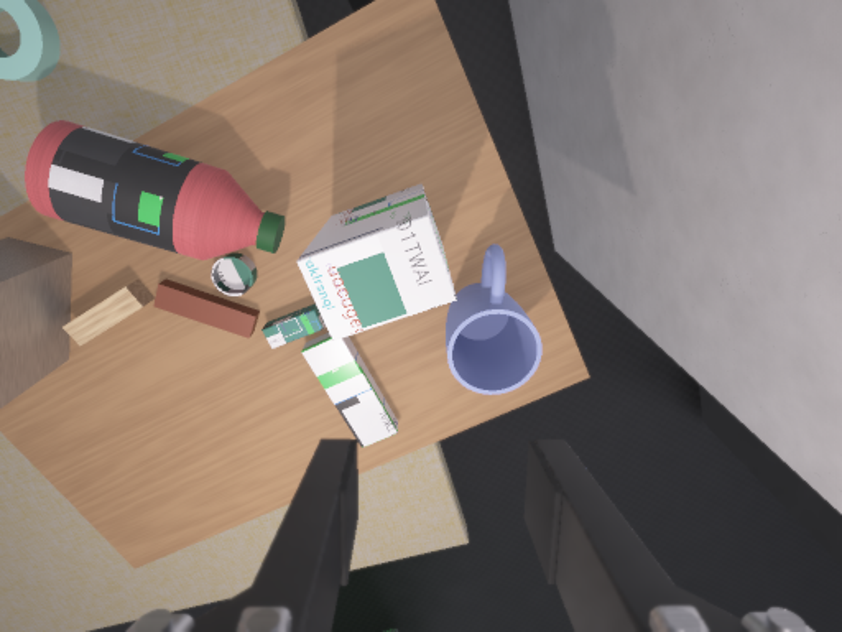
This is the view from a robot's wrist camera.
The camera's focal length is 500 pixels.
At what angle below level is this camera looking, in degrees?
68
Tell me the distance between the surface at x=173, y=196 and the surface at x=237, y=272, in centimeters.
9.8
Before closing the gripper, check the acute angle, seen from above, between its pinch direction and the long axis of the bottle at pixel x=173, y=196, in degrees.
16
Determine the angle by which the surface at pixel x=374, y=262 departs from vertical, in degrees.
90
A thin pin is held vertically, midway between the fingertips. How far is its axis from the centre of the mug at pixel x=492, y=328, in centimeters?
9.0
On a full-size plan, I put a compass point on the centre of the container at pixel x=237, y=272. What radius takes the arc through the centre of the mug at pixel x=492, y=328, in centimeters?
21.5
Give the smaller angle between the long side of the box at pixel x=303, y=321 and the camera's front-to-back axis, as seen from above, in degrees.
72
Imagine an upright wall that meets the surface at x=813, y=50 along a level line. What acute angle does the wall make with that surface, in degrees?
0
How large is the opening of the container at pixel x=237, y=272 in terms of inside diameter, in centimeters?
3.0
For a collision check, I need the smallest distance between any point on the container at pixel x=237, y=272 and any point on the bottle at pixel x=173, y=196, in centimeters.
1.0
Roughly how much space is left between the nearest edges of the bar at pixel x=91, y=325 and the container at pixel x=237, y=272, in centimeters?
6.1
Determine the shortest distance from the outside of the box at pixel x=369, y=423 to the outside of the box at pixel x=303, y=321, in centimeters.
1.0
